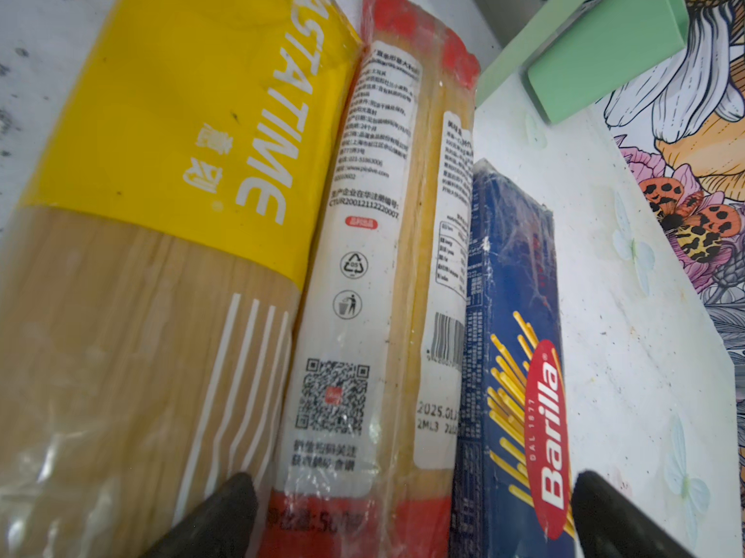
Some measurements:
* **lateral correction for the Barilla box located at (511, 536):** Right.
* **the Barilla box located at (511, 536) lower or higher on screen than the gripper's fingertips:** Lower.
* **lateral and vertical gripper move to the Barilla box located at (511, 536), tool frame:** Right: 4.3 centimeters, then down: 5.5 centimeters.
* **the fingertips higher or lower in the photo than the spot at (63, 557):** Higher.
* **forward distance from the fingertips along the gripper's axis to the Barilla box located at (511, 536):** 1.9 centimeters.
